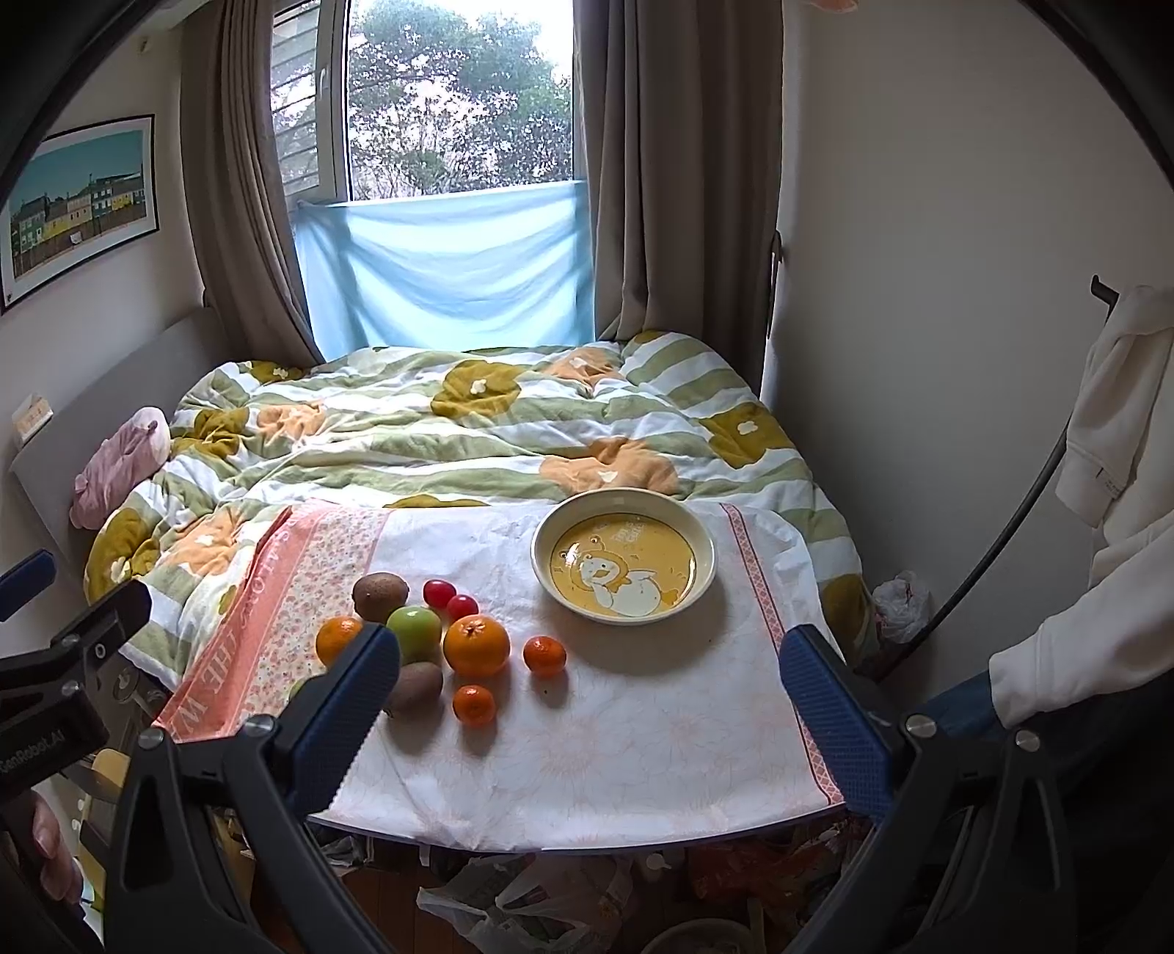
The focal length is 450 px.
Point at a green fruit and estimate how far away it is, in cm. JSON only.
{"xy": [413, 624], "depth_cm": 38.4}
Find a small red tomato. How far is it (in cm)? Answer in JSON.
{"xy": [438, 591], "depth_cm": 44.7}
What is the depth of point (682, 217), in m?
1.137
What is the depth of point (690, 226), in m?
1.158
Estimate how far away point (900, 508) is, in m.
0.827
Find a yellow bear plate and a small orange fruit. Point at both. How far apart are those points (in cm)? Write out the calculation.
Yellow bear plate: pixel (625, 558), depth ≈ 50.5 cm
Small orange fruit: pixel (475, 704), depth ≈ 34.3 cm
Offset in the image plane ≈ 17.3 cm
Depth offset = 50.5 - 34.3 = 16.2 cm
Distance = √(offset in the image plane² + depth offset²) = √(17.3² + 16.2²) = 23.7 cm
